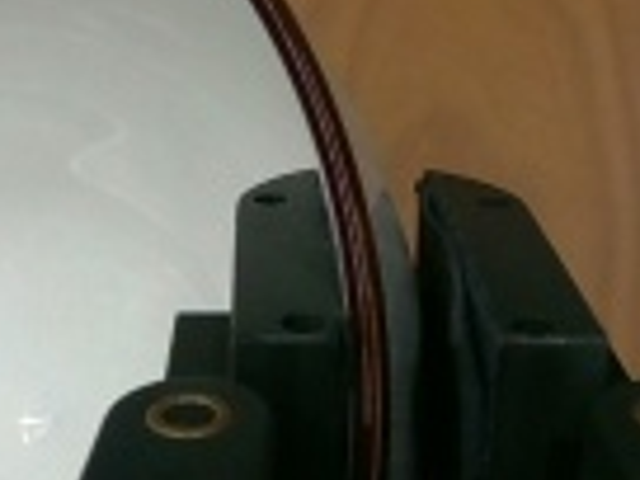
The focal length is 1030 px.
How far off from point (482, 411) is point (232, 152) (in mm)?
70

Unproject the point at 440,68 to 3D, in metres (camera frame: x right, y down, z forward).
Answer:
(0.030, -0.043, 0.262)

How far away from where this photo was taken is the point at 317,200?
4.28 inches

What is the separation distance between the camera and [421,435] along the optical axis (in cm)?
9.6

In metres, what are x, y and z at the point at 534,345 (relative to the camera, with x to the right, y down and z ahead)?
(0.017, 0.009, 0.081)

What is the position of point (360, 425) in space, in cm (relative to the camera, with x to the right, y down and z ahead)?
(0.3, 1.6, 8.6)

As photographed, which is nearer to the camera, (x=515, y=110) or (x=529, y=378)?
(x=529, y=378)

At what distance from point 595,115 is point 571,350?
18.1 centimetres

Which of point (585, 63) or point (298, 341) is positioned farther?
point (585, 63)

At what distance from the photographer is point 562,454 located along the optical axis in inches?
3.22

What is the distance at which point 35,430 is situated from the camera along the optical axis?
166 mm

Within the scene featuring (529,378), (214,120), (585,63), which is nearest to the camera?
(529,378)

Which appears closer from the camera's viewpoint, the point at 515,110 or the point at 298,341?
the point at 298,341

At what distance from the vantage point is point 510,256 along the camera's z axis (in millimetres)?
97

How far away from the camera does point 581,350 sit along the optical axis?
0.268 ft

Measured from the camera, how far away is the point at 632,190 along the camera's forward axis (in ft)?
0.808

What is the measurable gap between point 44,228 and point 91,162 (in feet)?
0.047

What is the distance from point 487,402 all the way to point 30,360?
102 millimetres

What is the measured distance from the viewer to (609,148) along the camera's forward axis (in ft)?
0.819

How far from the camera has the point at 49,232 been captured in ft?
0.539

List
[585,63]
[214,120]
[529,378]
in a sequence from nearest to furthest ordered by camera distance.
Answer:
[529,378], [214,120], [585,63]

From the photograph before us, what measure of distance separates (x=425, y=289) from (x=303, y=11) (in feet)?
0.590
